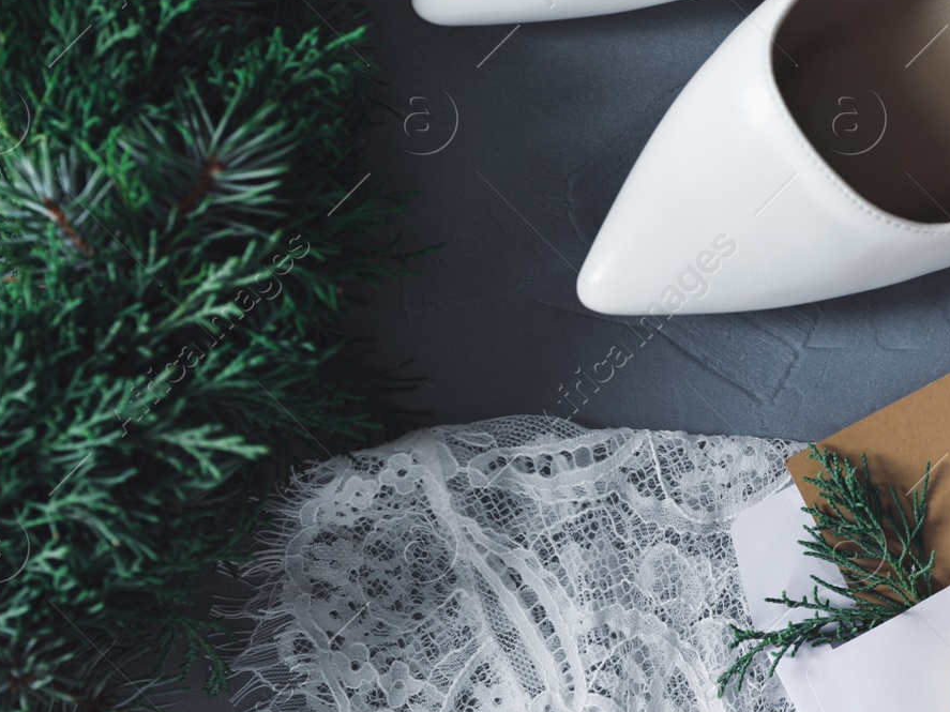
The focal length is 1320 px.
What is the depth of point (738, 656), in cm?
30.7
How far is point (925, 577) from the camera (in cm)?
30.4
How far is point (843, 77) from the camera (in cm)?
30.0
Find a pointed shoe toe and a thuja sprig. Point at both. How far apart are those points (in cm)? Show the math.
Pointed shoe toe: at (744, 210), depth ≈ 28.2 cm
Thuja sprig: at (858, 558), depth ≈ 30.4 cm
Difference in the image plane ≈ 8.3 cm
Depth difference = 30.4 - 28.2 = 2.2 cm
Total distance = √(difference in the image plane² + depth difference²) = √(8.3² + 2.2²) = 8.6 cm
